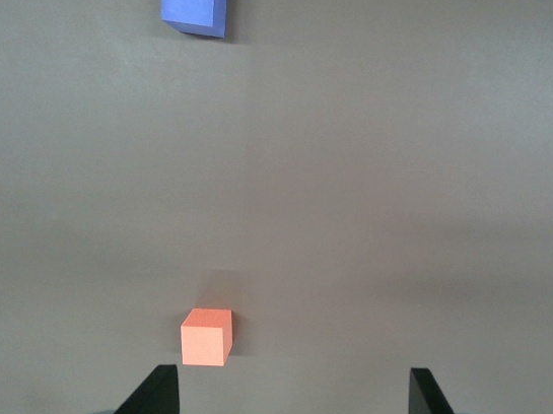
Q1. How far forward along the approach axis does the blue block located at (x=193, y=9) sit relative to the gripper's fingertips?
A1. It's 32 centimetres.

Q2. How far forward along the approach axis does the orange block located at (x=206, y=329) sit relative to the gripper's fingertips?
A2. It's 38 centimetres.

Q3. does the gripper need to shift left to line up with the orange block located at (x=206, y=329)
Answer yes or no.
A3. Yes.

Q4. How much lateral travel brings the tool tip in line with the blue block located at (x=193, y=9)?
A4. About 14 centimetres to the left.

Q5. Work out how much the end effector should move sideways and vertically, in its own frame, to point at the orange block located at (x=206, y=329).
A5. The gripper should go 15 centimetres to the left and 12 centimetres down.

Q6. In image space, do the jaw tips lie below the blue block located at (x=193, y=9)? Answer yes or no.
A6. Yes.

